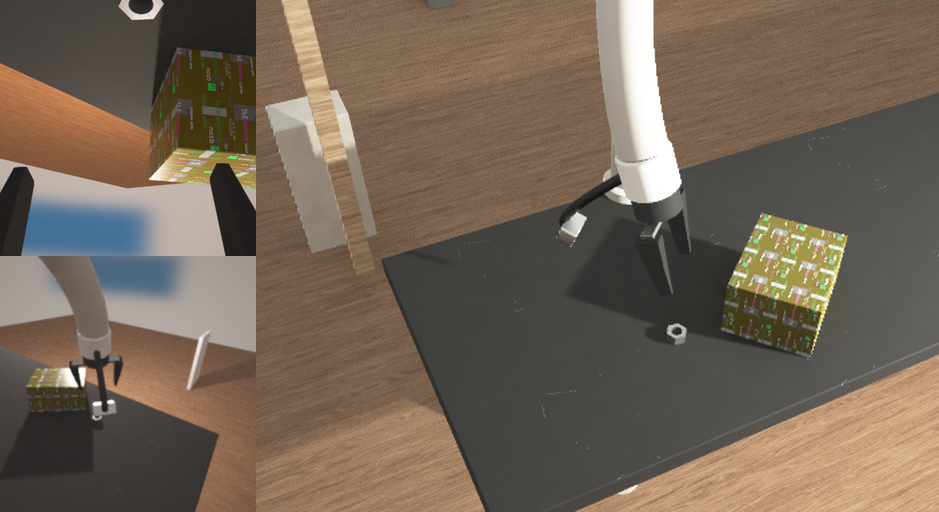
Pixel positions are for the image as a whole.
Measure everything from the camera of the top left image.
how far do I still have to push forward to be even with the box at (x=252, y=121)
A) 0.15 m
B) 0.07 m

B

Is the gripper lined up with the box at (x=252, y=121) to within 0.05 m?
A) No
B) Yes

A

